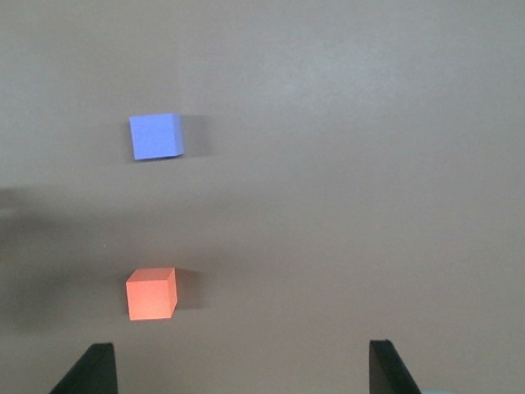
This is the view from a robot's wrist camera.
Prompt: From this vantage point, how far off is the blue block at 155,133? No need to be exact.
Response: 605 millimetres.

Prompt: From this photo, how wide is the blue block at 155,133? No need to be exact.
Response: 70 millimetres.

